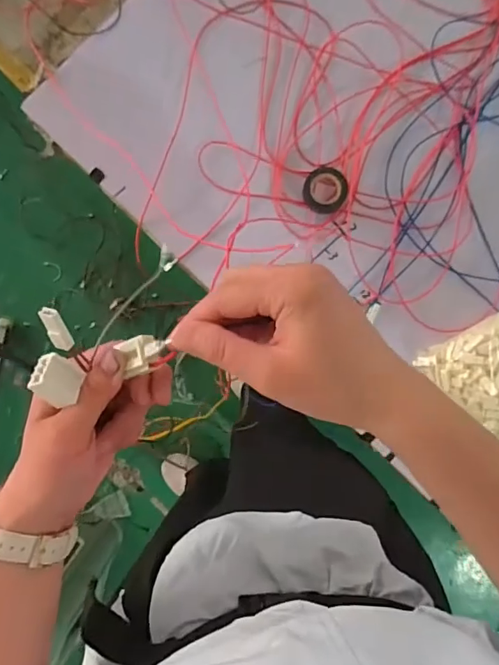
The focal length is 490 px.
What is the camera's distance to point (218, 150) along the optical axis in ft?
1.953

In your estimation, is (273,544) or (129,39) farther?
(129,39)

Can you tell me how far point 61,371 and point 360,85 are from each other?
51.8 cm

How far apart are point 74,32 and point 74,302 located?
2.636 ft

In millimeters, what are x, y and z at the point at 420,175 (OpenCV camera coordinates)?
(215, -198, 611)

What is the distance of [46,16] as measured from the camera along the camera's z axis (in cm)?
59.7

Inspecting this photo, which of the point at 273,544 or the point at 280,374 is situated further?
the point at 273,544

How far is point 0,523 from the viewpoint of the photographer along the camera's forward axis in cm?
28.3

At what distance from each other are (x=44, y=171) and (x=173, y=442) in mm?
798

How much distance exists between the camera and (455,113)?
23.89 inches

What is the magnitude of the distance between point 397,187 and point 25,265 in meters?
1.064

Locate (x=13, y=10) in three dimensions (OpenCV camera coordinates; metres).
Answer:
(-0.289, -0.395, 0.596)

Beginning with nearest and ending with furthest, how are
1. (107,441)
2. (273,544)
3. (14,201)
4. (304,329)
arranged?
(304,329)
(107,441)
(273,544)
(14,201)

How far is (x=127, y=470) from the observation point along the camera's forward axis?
1.335m

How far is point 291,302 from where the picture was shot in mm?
240

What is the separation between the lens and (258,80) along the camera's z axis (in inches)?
23.56

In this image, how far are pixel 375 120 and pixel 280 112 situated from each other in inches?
4.62

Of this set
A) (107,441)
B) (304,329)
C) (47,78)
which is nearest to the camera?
(304,329)

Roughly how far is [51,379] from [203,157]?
0.405 meters

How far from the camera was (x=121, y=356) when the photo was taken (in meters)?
0.278

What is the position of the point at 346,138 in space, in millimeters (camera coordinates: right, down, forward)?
(120, -240, 600)

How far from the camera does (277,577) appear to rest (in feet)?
1.140

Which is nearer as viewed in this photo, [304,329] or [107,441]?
[304,329]
